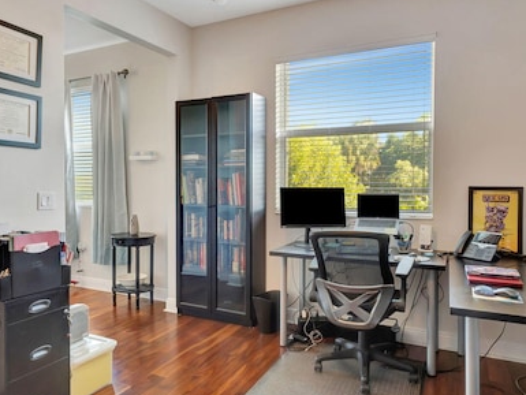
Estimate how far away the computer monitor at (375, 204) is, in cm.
301.2
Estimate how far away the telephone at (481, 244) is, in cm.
255.1
